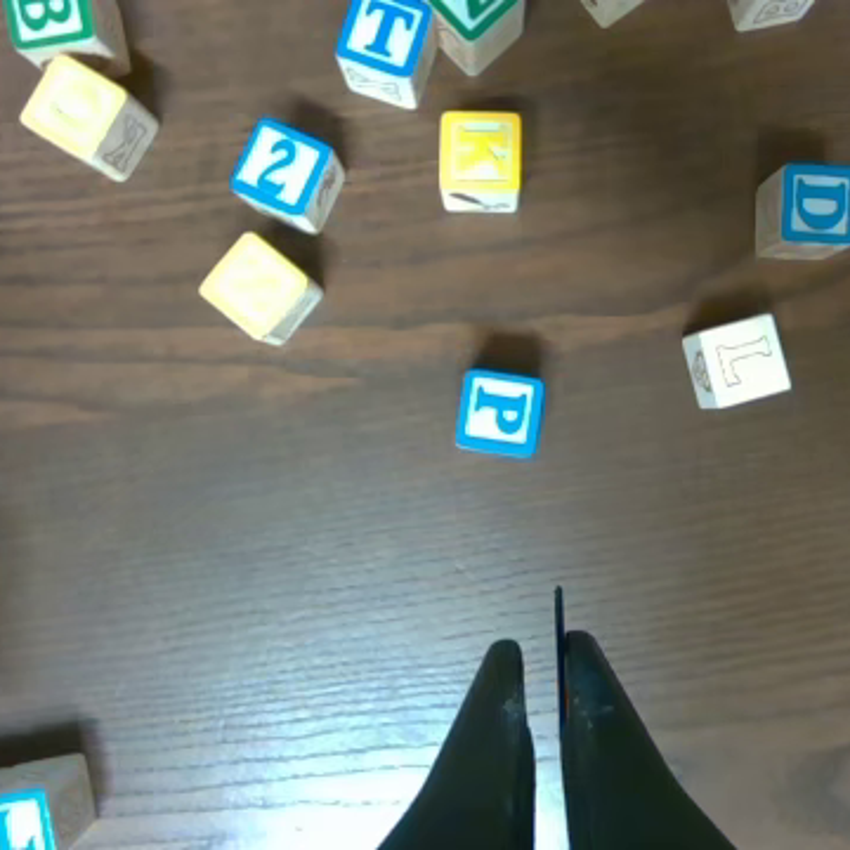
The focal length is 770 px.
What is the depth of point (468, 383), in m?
0.289
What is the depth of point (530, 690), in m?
0.078
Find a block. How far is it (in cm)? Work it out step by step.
Position in the image: (83, 109)
Opposite edges: (70, 151), (112, 83)
Size in pixels = √((112 - 70)² + (151 - 83)²) = 80 px
True size ≈ 3.0 cm
Distance from the camera = focal length × true size / size in pixels = 770 × 3.0 / 80 = 28.9 cm
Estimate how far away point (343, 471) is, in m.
0.317
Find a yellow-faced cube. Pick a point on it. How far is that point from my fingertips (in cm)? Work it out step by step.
Where the fingertips would meet: at (521, 703), depth ≈ 9.5 cm
Yellow-faced cube: at (480, 133), depth ≈ 28.9 cm
Forward = object depth - fingertip depth = 28.9 - 9.5 = 19.4 cm
Right of the fingertips ≈ -1.6 cm
Down from the fingertips ≈ -14.4 cm
Total distance = √(forward² + right² + down²) = √(19.4² + (-1.6)² + (-14.4)²) = 24.2 cm
